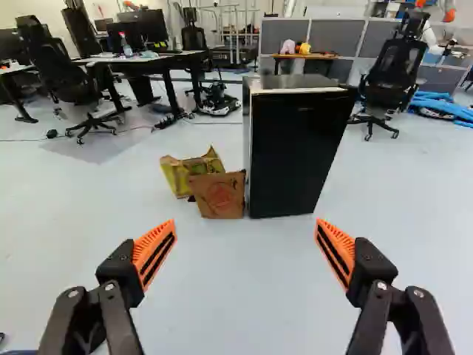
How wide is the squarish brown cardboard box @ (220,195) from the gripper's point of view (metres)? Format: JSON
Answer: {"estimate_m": 0.318}
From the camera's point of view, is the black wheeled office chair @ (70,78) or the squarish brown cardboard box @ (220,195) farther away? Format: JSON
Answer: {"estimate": "black wheeled office chair"}
